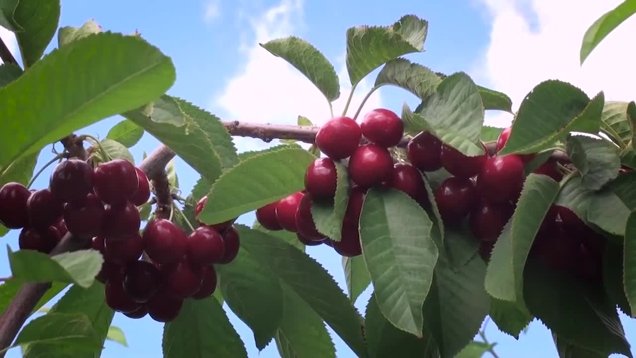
Identify the one closer to the camera: the spot at pixel (x=232, y=286) or the cluster of cherries at (x=360, y=178).
cluster of cherries at (x=360, y=178)
What distance is there between the cluster of cherries at (x=360, y=178) and the spot at pixel (x=198, y=145)? Give it in inches. Number only.
3.4
Work out how far the red cherry at (x=501, y=178) is from the camera's viewpoint. Give it in inches. Number only.
19.1
Find the depth of the spot at pixel (x=290, y=176). Give it in inches. Number only.
19.6
I want to know how far the spot at pixel (x=549, y=239) is from the camera. Give it in inches. Number only.
19.6
Along the viewing direction, how far away is the green leaf at (x=398, y=255)? Give it in inches. Number only.
17.8
Estimate depth: the spot at pixel (x=198, y=145). Give it in inches. Number only.
19.0
